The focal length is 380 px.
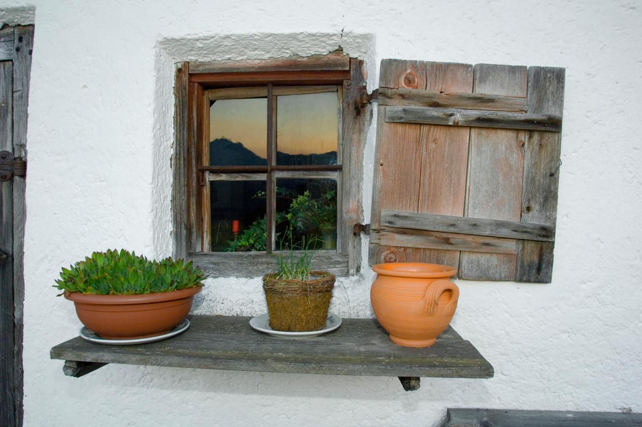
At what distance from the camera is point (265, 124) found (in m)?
1.71

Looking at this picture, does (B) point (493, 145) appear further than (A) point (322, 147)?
No

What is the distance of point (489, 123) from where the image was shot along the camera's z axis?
54.9 inches

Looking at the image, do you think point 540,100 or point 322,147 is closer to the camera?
point 540,100

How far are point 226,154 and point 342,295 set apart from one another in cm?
81

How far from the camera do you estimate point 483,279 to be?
1.43 meters

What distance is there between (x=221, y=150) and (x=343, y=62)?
66cm

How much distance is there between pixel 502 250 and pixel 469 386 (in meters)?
0.54

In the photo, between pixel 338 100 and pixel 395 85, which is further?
pixel 338 100

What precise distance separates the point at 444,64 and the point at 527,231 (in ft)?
2.25

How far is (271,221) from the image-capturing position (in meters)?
1.68

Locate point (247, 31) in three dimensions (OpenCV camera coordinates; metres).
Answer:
(-0.28, -0.70, 1.47)

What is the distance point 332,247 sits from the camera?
167 cm

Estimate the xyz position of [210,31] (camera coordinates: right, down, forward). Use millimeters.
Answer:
(-427, -701, 1484)

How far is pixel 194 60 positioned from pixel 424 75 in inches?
36.9

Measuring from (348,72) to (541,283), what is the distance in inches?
44.1

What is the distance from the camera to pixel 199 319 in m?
1.48

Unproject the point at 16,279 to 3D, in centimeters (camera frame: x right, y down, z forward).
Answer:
(-129, 28, 163)

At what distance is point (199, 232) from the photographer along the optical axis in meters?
1.69

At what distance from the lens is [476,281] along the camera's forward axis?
145 centimetres

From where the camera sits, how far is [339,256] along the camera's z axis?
1.60 metres
